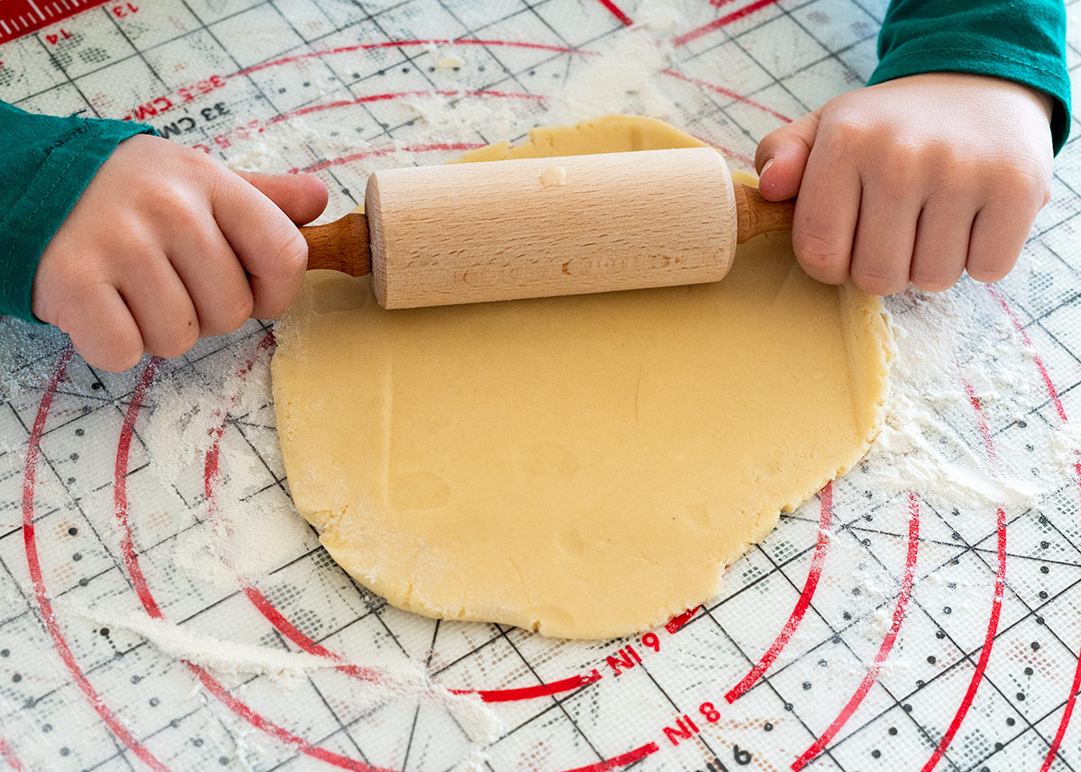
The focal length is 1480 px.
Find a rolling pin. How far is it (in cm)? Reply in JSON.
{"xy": [547, 225], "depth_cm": 36.5}
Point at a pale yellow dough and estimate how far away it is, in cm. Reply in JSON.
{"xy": [571, 427], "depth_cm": 37.4}
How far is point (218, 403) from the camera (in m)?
0.387
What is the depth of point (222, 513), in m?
0.372
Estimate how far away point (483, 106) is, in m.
0.451
